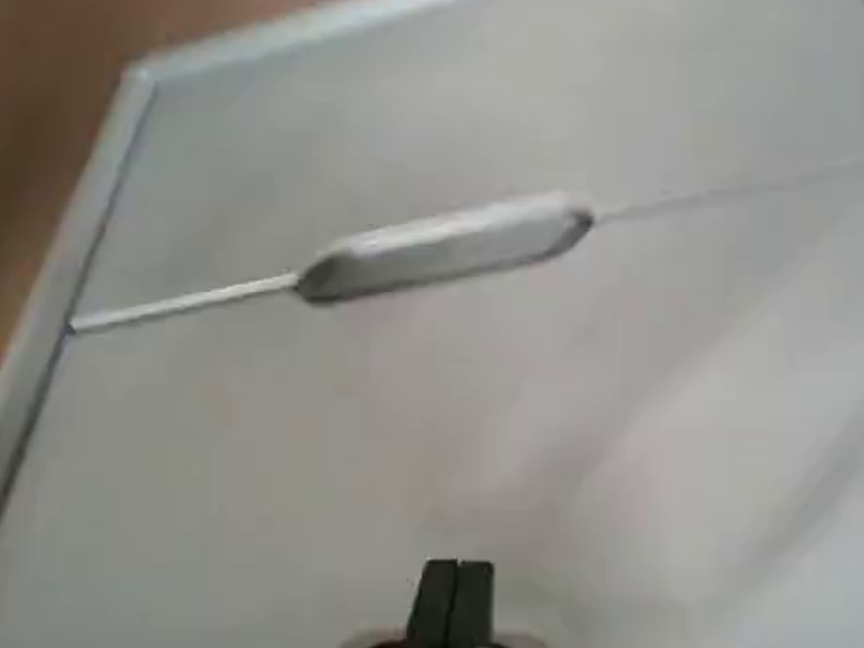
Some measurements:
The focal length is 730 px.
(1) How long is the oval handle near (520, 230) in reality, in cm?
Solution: 10.5cm
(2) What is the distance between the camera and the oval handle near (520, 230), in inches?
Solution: 9.6in
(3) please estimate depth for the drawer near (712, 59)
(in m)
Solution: 0.254m
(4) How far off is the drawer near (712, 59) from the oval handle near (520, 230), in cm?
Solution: 9.2cm
